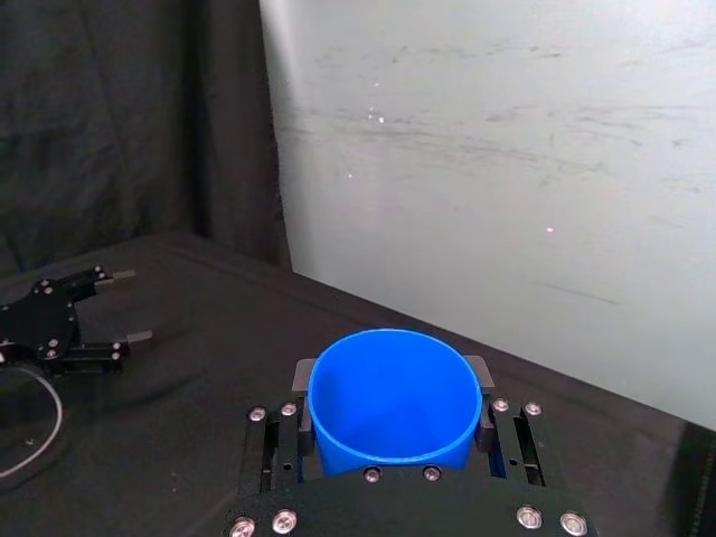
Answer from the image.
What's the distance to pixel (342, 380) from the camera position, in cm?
I'd say 18.3 centimetres.
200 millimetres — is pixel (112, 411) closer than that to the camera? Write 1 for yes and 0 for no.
0
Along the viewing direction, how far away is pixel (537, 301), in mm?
697 millimetres.
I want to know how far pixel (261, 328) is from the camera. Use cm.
About 52.2 centimetres.
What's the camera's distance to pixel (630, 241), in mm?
That's 575 millimetres.
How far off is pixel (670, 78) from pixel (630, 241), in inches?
Estimated: 7.7 inches.
